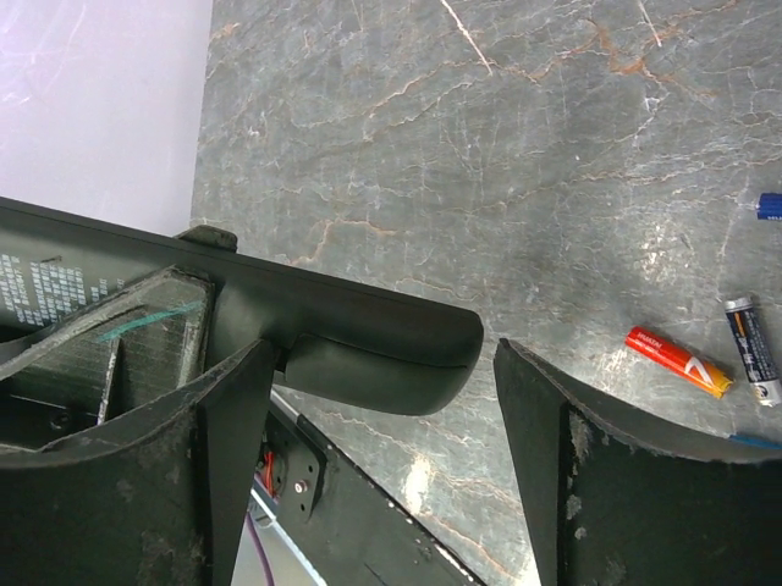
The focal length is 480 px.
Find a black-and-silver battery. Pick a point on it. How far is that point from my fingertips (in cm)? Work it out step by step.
Where the fingertips would meet: at (381, 352), depth ≈ 14.9 cm
Black-and-silver battery: at (739, 310), depth ≈ 18.6 cm
Forward = object depth - fingertip depth = 18.6 - 14.9 = 3.7 cm
Right of the fingertips ≈ 14.0 cm
Down from the fingertips ≈ -1.2 cm
Total distance = sqrt(forward^2 + right^2 + down^2) = sqrt(3.7^2 + 14.0^2 + (-1.2)^2) = 14.5 cm
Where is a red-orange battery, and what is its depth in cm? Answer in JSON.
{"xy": [704, 375], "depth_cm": 19.5}
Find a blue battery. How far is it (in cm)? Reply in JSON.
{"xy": [770, 204], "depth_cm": 17.8}
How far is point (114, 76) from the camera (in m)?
0.540
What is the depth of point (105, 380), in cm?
15.1
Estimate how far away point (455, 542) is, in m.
0.304
